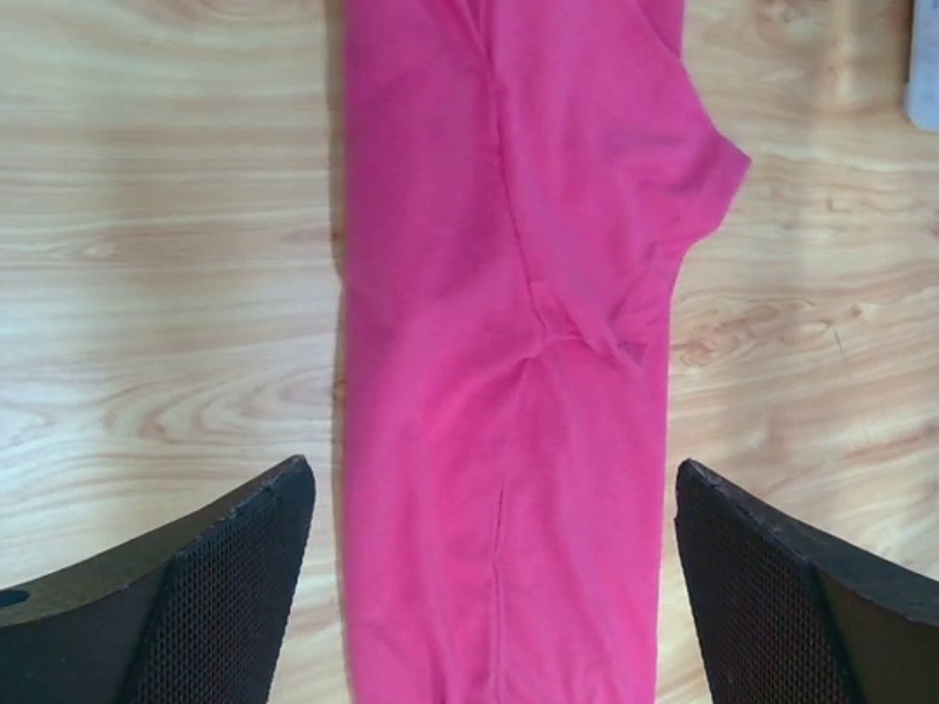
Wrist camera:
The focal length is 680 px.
Tell me whether the jaws would still fall short of the pink cloth at pixel (541, 166) once pushed 0.35 m along their axis. Answer yes or no. Answer: no
Is the target, the pink cloth at pixel (541, 166), left or right of where the fingers are? Answer: Easy: right.
